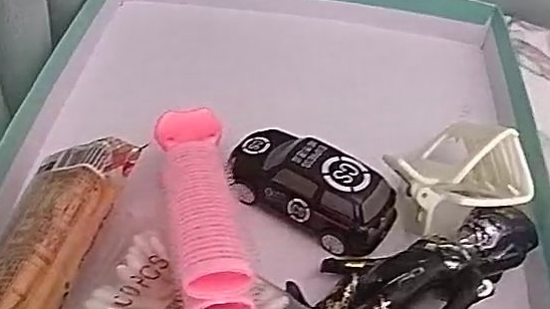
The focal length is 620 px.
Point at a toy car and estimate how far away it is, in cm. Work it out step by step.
Pixel: (305, 180)
Endpoints: (238, 145), (387, 232)
Apparent size = sqrt((387 - 238)^2 + (232 - 145)^2) = 173 px
Real size ≈ 7.1 cm
Depth = focal length * real size / apparent size = 620 * 7.1 / 173 = 25.4 cm
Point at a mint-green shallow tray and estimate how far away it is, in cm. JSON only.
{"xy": [172, 30], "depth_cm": 32.8}
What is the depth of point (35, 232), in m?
0.19
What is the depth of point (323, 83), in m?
0.31
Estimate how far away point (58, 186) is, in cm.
20.4
